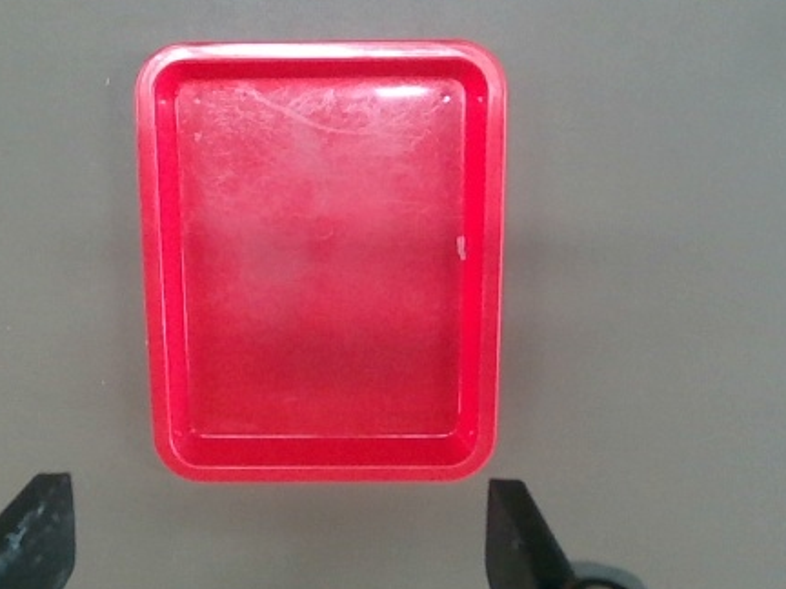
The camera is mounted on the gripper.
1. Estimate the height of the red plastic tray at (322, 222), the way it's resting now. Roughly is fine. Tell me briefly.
In this pose, the height of the red plastic tray at (322, 222) is 3 cm.
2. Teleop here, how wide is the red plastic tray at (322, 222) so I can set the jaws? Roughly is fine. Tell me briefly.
The width across the red plastic tray at (322, 222) works out to 27 cm.
